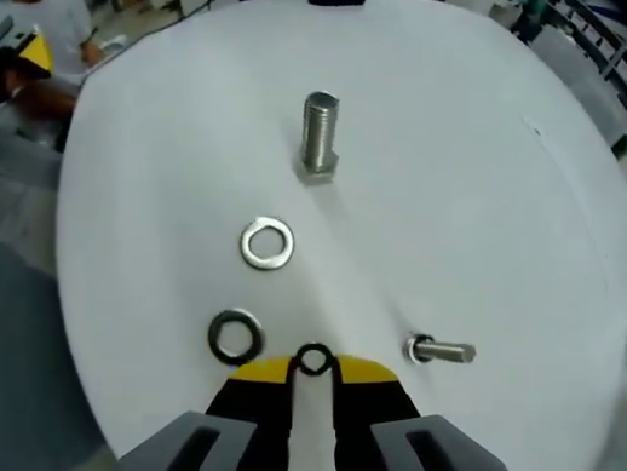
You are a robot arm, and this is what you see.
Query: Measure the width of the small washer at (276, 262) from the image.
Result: 3.4 cm
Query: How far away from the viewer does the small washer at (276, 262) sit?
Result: 15.7 cm
